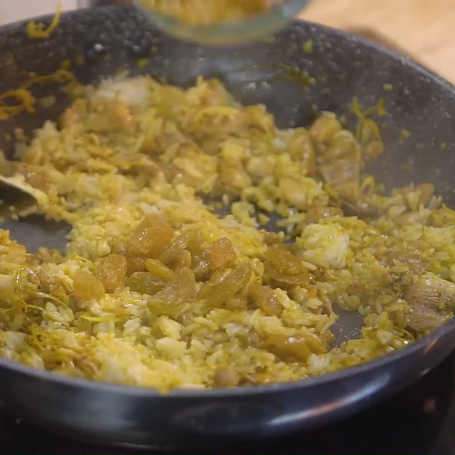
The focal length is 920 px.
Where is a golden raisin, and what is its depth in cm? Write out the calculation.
Location: (295, 346)
Endpoints: (265, 344), (325, 347)
Size in the image = √((325 − 265)² + (347 − 344)²) = 60 px
Physical size ≈ 2.3 cm
Depth = focal length × physical size / size in the image = 920 × 2.3 / 60 = 35.3 cm
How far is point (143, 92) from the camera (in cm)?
45.7
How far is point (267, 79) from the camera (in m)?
0.464
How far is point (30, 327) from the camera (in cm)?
35.9
